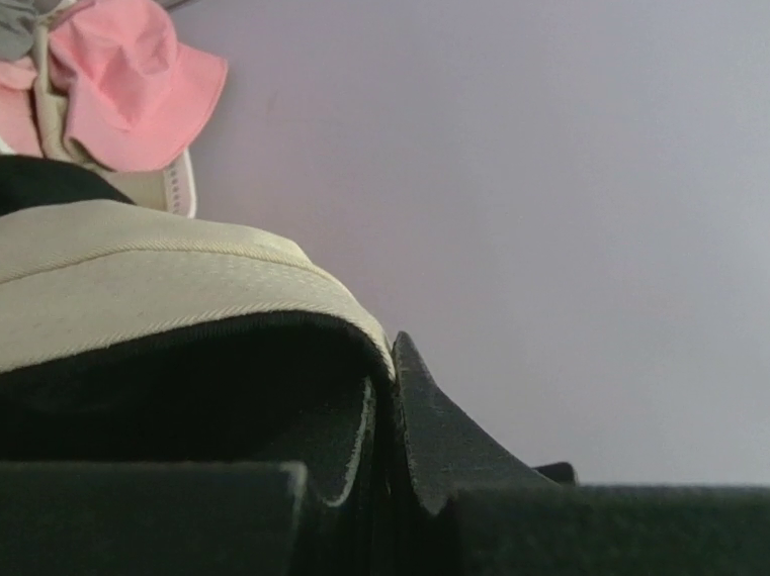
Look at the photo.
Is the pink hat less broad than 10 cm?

no

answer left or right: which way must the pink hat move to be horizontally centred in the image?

right

